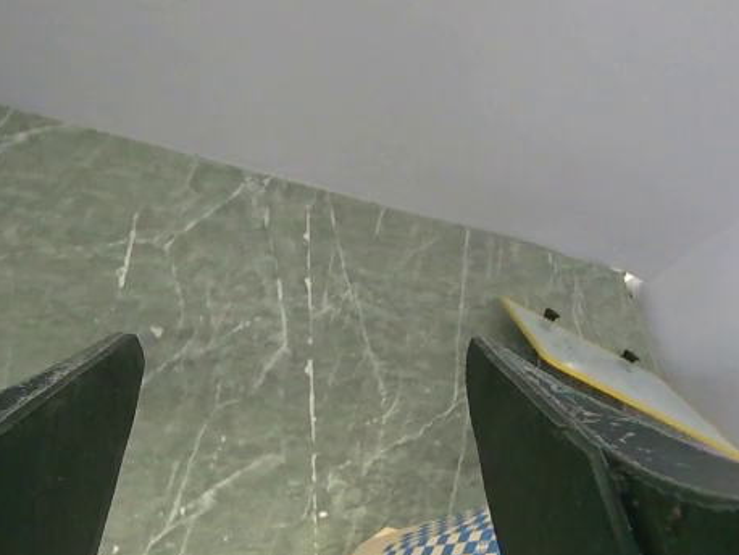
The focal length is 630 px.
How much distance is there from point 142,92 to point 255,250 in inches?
9.23

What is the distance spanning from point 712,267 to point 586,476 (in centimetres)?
109.3

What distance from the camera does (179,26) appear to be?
2.215 ft

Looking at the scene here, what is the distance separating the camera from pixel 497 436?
0.125m

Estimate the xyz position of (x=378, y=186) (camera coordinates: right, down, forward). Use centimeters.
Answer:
(1.2, -13.2, 91.9)

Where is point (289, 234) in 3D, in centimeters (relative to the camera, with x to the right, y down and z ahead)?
(-10.6, -5.6, 82.7)

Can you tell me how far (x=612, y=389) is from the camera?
75.5 centimetres

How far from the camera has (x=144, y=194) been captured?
75.5 cm

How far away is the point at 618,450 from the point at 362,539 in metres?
0.624

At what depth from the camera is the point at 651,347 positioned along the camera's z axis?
1066mm

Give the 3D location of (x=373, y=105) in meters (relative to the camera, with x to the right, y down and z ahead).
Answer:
(0.004, -0.215, 0.792)

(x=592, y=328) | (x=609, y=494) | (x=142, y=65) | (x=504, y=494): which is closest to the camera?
(x=609, y=494)

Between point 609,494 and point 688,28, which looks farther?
point 688,28

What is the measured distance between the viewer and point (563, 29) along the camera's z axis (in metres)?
0.719

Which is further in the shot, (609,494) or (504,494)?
(504,494)

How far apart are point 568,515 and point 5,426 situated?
8.1cm

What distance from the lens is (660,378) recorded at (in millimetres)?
1056

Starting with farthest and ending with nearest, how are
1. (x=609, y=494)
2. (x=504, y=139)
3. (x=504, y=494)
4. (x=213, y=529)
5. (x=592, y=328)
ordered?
(x=592, y=328) → (x=504, y=139) → (x=213, y=529) → (x=504, y=494) → (x=609, y=494)

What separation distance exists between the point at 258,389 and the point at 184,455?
11.1 cm

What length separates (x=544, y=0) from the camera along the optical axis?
686 millimetres

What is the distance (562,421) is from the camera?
0.094 metres

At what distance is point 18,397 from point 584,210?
990 millimetres
